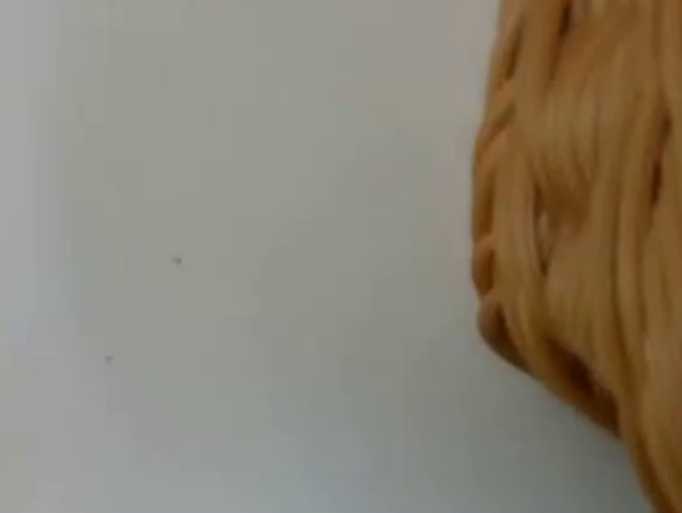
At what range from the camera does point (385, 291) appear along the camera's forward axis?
18.0cm

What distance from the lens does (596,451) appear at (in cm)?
20.0

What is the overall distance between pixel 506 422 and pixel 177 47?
0.064 metres

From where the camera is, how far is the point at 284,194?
17.2 centimetres

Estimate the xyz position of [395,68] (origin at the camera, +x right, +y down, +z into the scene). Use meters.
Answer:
(0.007, -0.022, 0.180)

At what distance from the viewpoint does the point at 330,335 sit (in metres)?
0.176

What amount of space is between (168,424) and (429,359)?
36 mm

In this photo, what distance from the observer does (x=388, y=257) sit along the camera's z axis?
0.590 feet

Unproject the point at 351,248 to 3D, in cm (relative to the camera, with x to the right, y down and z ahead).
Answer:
(0.1, -0.1, 17.7)

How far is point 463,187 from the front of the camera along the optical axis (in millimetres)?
186

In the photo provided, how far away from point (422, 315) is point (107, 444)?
0.140 feet

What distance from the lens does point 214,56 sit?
0.167m

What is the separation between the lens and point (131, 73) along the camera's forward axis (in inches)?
6.37

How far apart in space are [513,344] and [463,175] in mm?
22

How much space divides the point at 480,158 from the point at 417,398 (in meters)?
0.031

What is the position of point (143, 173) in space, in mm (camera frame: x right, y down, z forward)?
(-21, -9, 163)

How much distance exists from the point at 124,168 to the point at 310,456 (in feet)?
0.132

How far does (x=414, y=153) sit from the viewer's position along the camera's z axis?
0.596 ft
